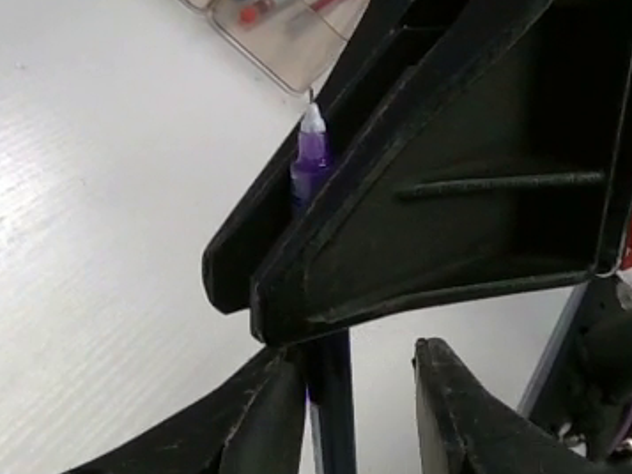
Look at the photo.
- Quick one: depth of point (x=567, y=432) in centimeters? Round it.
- Around 47 cm
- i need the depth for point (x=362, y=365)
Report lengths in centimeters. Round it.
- Around 40 cm
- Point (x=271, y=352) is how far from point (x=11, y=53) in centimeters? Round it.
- Around 30 cm
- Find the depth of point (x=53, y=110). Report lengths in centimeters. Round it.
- Around 36 cm
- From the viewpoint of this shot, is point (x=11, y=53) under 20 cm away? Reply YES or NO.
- NO
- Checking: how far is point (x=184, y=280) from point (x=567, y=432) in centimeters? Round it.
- Around 29 cm
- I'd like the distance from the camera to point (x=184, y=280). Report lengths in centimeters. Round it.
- Around 36 cm
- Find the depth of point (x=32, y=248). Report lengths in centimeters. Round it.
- Around 33 cm
